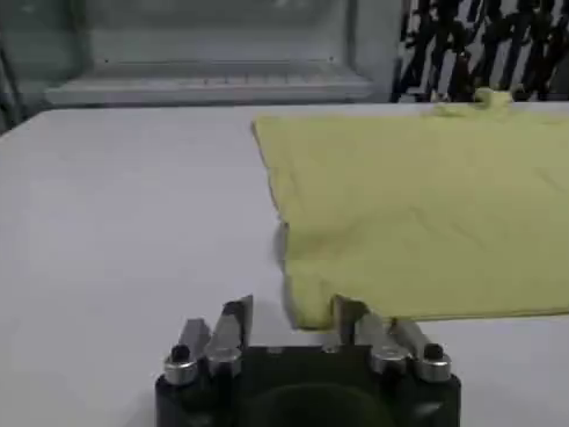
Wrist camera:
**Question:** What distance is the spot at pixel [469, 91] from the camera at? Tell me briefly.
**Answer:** Estimated at 121.5 centimetres.

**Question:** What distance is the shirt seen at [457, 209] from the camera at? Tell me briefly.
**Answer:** Estimated at 34.2 centimetres.

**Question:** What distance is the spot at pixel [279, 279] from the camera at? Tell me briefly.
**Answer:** Estimated at 25.5 centimetres.

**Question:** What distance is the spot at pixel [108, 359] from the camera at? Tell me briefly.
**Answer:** Estimated at 19.4 centimetres.

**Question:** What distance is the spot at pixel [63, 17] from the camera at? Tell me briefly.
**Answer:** Estimated at 115.2 centimetres.

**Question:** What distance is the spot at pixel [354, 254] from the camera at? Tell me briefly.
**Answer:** Estimated at 27.9 centimetres.

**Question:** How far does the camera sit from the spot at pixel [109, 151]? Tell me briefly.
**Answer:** The depth is 45.4 centimetres.

